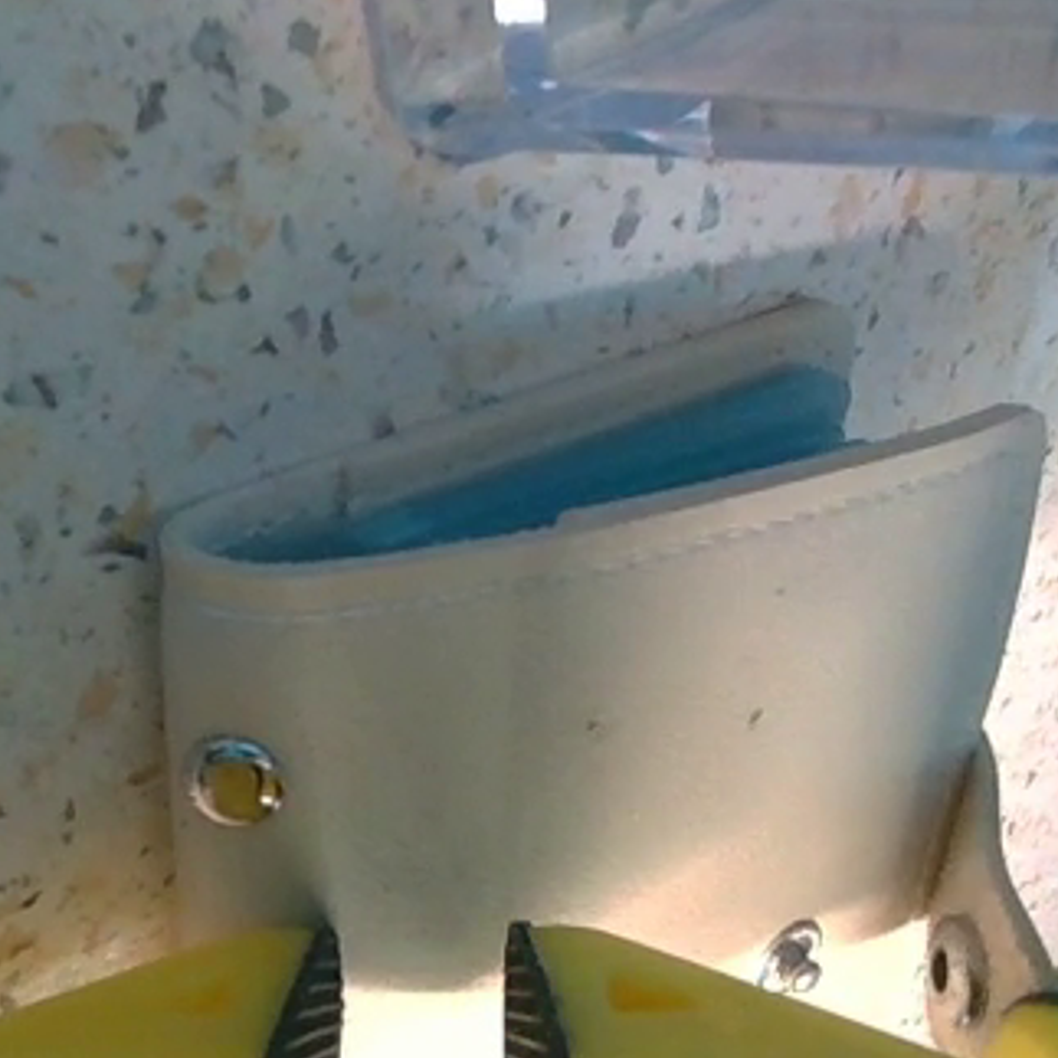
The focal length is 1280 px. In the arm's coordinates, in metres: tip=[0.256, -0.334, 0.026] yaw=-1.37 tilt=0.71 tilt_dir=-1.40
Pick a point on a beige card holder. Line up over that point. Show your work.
Beige card holder: at (673, 718)
Where the gripper would land: (406, 977)
Offset right in the image: about 0.023 m
Offset up in the image: about 0.015 m
Image right, in the arm's axes = (cos(yaw), sin(yaw)) = (cos(-1.37), sin(-1.37)) = (0.199, -0.980)
Image up, in the arm's axes = (-sin(yaw), cos(yaw)) = (0.980, 0.199)
Move = offset right * image right + offset up * image up = 0.023 * (0.199, -0.980) + 0.015 * (0.980, 0.199) = (0.019, -0.020) m
Goal = tip + move = (0.256, -0.334) + (0.019, -0.020) = (0.275, -0.354) m
Distance to move = sqrt(0.019^2 + (-0.020)^2) = 0.028 m
Lined up before the move (within 0.02 m)? 0.028 >= 0.02, so no
